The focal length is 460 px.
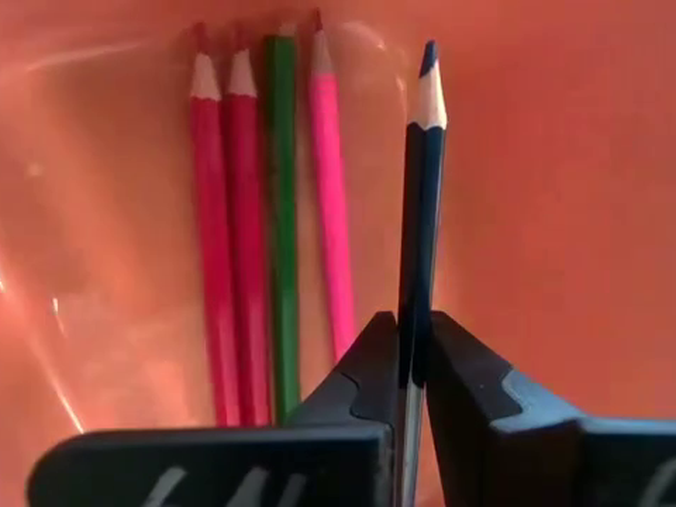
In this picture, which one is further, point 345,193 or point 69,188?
point 345,193

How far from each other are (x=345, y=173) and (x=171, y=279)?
0.194 feet

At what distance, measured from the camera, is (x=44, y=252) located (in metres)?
0.112

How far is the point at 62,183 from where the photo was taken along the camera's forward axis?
4.33 inches

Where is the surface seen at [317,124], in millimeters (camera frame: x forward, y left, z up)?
(131, 6, 37)

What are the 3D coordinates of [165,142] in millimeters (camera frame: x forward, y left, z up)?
(118, 43, 28)

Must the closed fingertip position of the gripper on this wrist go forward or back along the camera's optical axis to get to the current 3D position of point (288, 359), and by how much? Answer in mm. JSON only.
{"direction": "forward", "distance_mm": 39}

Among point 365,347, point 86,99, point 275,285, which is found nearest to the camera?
point 365,347

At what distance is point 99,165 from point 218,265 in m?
0.038

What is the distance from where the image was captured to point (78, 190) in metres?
0.112

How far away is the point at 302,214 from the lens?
139 mm

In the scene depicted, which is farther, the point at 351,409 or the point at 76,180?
the point at 76,180

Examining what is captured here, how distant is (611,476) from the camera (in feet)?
0.111

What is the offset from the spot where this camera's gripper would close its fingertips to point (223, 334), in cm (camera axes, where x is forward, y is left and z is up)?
(2.7, 5.2, -0.5)

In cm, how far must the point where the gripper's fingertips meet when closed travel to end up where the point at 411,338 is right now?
1.7

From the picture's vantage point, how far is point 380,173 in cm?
14.7

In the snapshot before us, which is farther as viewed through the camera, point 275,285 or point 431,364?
point 275,285

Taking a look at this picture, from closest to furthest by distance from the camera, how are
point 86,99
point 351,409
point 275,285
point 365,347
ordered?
point 351,409 → point 365,347 → point 86,99 → point 275,285

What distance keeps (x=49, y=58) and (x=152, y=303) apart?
6.2 centimetres

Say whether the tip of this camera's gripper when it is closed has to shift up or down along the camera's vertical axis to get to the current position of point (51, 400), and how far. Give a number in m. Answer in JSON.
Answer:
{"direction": "down", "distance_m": 0.019}

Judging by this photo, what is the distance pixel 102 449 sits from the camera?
3.6 cm

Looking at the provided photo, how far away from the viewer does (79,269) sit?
0.116m

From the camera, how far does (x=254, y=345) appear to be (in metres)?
0.140

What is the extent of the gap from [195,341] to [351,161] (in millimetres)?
71

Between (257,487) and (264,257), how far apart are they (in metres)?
0.103

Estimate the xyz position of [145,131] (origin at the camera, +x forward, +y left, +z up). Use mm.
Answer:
(115, 47, 30)
